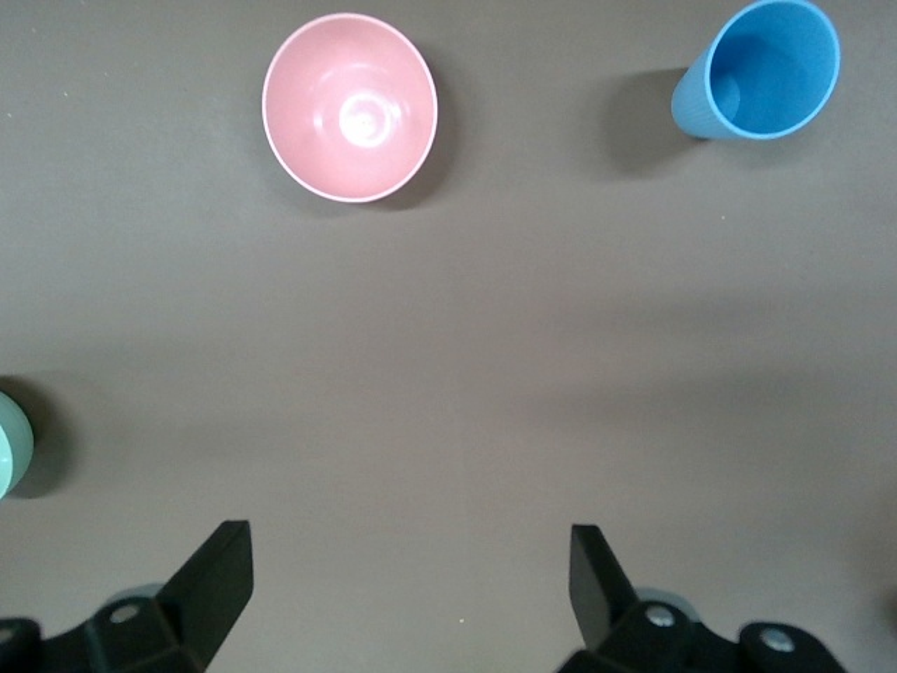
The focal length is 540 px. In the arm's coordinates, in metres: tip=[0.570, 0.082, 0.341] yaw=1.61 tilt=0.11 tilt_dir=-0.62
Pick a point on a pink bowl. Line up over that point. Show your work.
Pink bowl: pixel (351, 91)
Spot straight below the gripper: (461, 328)
Offset right in the picture ~ -0.088 m
Offset up in the picture ~ 0.203 m
Picture right, in the arm's axes = (cos(yaw), sin(yaw)) = (cos(1.61), sin(1.61)) = (-0.039, 0.999)
Picture up, in the arm's axes = (-sin(yaw), cos(yaw)) = (-0.999, -0.039)
Move = offset right * picture right + offset up * picture up = -0.088 * (-0.039, 0.999) + 0.203 * (-0.999, -0.039) = (-0.199, -0.096) m
Target = tip + move = (0.570, 0.082) + (-0.199, -0.096) = (0.371, -0.014) m
Distance to move = sqrt((-0.199)**2 + (-0.096)**2) = 0.221 m
Lined up before the move (within 0.02 m)? 0.221 >= 0.02, so no
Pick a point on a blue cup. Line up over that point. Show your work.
Blue cup: pixel (764, 77)
Spot straight below the gripper: (461, 328)
Offset right in the picture ~ 0.232 m
Offset up in the picture ~ 0.198 m
Picture right, in the arm's axes = (cos(yaw), sin(yaw)) = (cos(1.61), sin(1.61)) = (-0.039, 0.999)
Picture up, in the arm's axes = (-sin(yaw), cos(yaw)) = (-0.999, -0.039)
Move = offset right * picture right + offset up * picture up = 0.232 * (-0.039, 0.999) + 0.198 * (-0.999, -0.039) = (-0.207, 0.224) m
Target = tip + move = (0.570, 0.082) + (-0.207, 0.224) = (0.363, 0.306) m
Distance to move = sqrt((-0.207)**2 + 0.224**2) = 0.305 m
Lined up before the move (within 0.02 m)? 0.305 >= 0.02, so no
